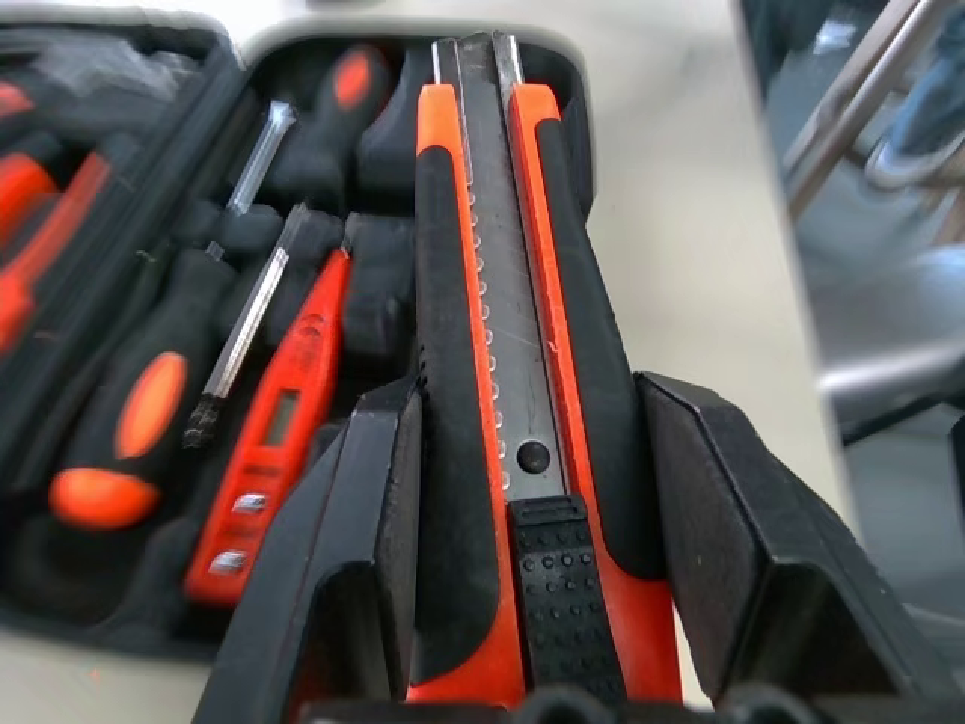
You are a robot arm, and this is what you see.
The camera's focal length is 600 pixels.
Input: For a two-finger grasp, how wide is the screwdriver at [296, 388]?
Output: Close to 1.8 centimeters.
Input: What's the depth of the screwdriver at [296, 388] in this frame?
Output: 15.7 centimeters, roughly.
